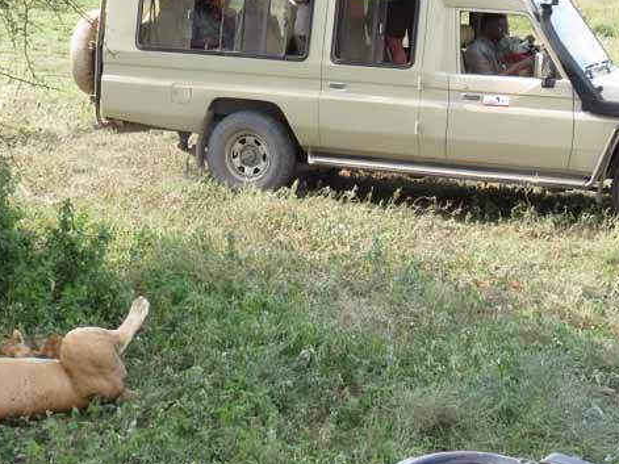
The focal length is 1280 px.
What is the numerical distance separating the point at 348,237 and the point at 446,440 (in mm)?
3282

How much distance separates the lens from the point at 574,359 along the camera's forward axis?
634 centimetres

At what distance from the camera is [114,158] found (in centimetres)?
1105

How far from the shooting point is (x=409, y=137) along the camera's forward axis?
31.2 ft

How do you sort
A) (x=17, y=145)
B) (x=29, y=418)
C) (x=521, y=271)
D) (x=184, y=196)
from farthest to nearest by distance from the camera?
1. (x=17, y=145)
2. (x=184, y=196)
3. (x=521, y=271)
4. (x=29, y=418)

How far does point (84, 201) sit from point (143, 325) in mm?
3072

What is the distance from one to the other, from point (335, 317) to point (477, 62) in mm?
3281

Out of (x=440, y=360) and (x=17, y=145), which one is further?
(x=17, y=145)

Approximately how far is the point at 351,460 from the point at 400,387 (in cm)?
77

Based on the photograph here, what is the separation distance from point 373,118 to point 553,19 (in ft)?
4.87

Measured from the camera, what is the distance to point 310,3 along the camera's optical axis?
32.0 ft

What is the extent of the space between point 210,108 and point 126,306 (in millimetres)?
3754

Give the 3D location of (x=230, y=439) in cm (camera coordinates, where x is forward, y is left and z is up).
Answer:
(507, 31, -81)

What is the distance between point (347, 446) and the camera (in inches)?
206

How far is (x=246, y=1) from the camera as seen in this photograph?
9953 mm

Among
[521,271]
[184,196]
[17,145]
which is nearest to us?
[521,271]

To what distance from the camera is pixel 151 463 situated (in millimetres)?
4855

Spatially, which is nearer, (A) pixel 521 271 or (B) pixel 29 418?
(B) pixel 29 418

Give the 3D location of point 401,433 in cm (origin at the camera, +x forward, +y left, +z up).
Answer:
(526, -37, -81)

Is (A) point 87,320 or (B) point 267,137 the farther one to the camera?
(B) point 267,137

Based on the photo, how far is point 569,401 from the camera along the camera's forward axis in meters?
5.69

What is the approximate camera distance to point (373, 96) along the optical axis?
9.58 meters

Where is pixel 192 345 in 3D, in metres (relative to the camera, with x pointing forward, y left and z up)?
(6.16, 0.56, -0.54)
